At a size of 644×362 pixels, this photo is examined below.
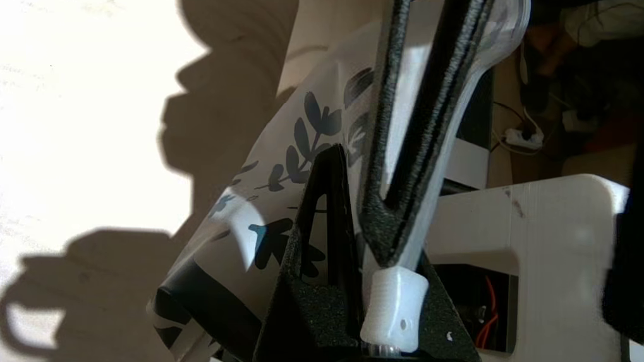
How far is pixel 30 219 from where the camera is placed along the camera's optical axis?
197 millimetres

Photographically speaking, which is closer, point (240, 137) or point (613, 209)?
point (613, 209)

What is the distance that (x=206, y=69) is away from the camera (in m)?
0.255

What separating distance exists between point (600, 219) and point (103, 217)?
252 millimetres

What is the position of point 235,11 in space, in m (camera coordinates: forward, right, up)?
(0.272, -0.059, 0.114)

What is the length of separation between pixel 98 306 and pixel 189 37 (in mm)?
164

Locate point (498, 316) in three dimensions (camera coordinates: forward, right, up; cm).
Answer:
(40.1, 17.0, -13.0)

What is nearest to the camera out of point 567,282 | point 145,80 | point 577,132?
point 567,282

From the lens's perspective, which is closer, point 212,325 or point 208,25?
point 212,325

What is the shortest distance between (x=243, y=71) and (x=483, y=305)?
323 mm

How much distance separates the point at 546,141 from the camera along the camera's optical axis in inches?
64.95

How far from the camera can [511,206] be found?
256 millimetres

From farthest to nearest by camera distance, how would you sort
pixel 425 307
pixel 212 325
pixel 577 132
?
pixel 577 132 > pixel 212 325 > pixel 425 307

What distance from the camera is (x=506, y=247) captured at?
0.250 m

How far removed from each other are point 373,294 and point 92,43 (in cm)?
23.0

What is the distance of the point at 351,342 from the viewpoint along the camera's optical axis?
0.224ft

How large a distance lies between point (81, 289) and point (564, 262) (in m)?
0.247

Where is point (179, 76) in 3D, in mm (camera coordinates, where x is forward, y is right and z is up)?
(246, -87, 64)

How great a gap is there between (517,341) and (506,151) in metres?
1.454

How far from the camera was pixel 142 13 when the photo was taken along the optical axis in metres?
0.241

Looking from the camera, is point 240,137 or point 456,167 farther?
point 456,167

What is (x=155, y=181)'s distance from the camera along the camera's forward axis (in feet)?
0.752

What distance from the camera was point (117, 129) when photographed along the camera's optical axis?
0.733 ft
